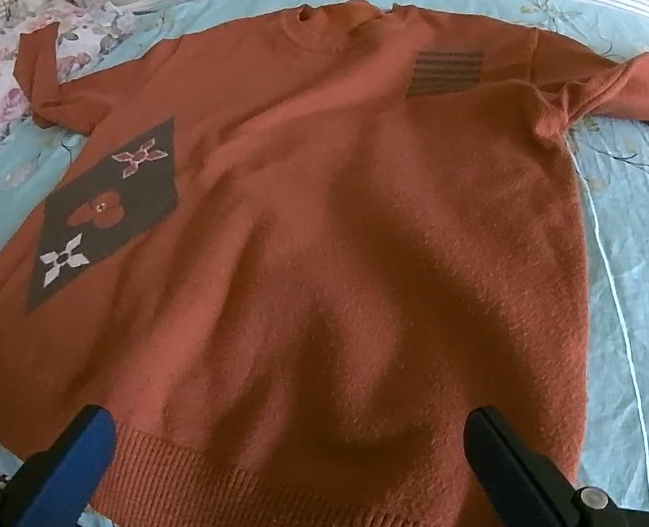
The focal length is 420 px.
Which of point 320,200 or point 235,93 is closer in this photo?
point 320,200

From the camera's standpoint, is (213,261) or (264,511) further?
(213,261)

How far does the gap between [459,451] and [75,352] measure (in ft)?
0.79

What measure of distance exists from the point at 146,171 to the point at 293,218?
0.17 metres

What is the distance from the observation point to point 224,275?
0.837 feet

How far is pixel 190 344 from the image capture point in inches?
9.11

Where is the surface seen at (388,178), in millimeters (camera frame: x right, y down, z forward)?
(46, -61, 293)

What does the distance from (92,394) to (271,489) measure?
0.13 metres

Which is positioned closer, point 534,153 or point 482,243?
point 482,243

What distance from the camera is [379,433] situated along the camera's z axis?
170 mm

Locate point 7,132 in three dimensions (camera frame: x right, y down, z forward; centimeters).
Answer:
(-53.9, -24.0, 54.0)

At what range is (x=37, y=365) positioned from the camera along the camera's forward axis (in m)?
0.24

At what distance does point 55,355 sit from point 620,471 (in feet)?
1.11

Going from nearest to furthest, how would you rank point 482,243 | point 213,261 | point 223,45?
point 482,243 < point 213,261 < point 223,45

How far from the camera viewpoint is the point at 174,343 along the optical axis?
227 millimetres

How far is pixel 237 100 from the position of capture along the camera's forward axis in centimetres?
40.7

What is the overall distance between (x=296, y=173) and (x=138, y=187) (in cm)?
15.0

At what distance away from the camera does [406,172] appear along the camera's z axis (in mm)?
293

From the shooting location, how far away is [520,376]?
16.4 cm

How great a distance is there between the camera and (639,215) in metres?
0.22

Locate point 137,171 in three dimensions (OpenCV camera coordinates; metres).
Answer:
(-0.178, -0.091, 0.365)

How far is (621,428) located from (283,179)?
0.904ft

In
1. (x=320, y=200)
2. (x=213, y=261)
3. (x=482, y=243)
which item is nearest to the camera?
(x=482, y=243)
